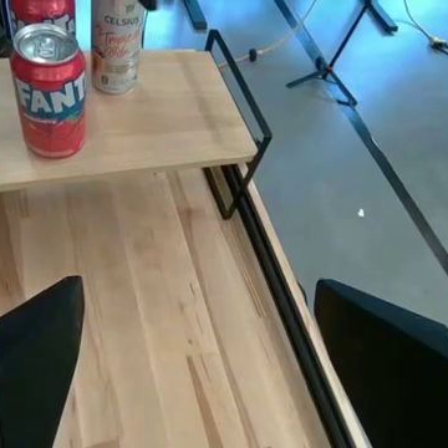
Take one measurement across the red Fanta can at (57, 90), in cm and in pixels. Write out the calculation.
Real span ~ 6.1 cm
Endpoints: (15, 90), (85, 90)
Span in the image = 85 - 15 = 70 px
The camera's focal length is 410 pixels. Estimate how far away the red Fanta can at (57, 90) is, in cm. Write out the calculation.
Depth = focal length * real span / span in the image = 410 * 6.1 / 70 = 35.7 cm
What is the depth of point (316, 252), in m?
1.667
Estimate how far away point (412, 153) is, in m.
2.104
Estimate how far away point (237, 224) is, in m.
0.610
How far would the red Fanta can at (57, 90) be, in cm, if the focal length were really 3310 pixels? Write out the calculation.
Depth = focal length * real span / span in the image = 3310 * 6.1 / 70 = 288.4 cm
